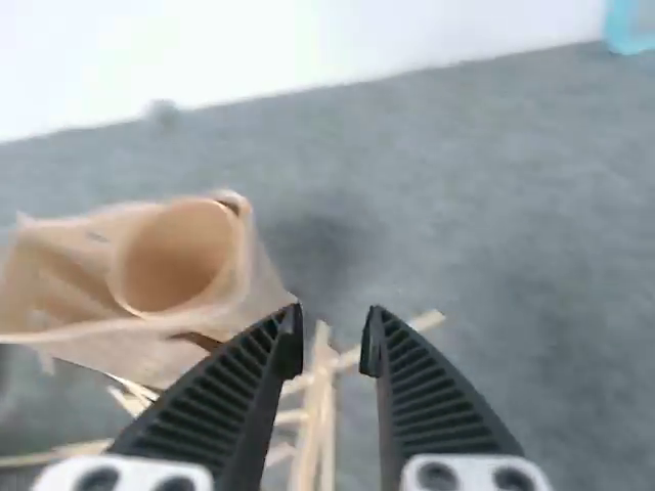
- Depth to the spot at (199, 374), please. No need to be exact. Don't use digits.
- Ten centimetres
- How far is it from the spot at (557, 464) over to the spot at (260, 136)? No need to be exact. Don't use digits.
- Forty-one centimetres
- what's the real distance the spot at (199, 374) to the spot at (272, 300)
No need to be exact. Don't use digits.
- Twenty-two centimetres
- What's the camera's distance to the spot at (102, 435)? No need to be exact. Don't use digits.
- Thirty-seven centimetres
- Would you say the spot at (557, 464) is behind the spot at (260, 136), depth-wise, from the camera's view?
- No
